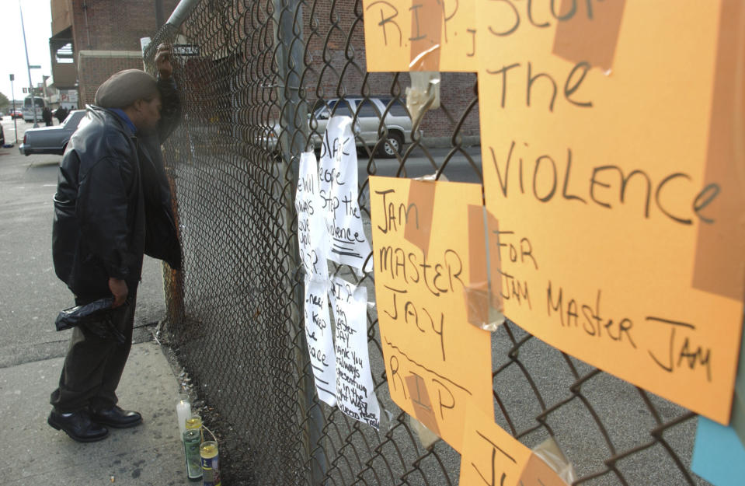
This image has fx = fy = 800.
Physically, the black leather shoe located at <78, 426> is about 0.27 m in length.
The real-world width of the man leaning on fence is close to 0.55 m.
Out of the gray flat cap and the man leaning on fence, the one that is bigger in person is the man leaning on fence.
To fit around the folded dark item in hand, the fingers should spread 0.13 m.
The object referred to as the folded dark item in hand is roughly 0.30 m long.
